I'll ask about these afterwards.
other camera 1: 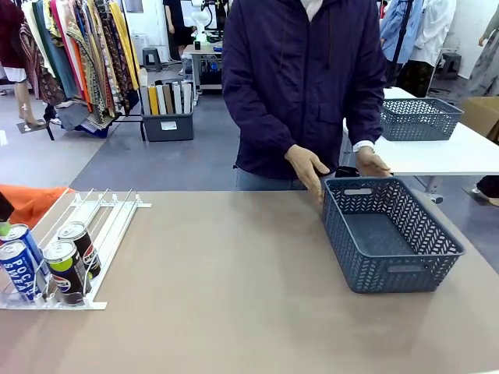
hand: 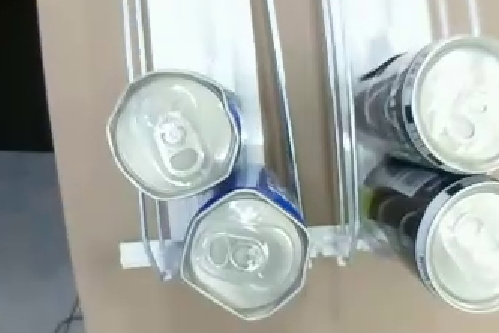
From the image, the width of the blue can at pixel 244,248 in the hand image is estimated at 0.052 meters.
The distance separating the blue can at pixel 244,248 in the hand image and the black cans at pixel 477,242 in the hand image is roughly 0.095 meters.
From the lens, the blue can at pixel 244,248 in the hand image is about 0.214 meters away.
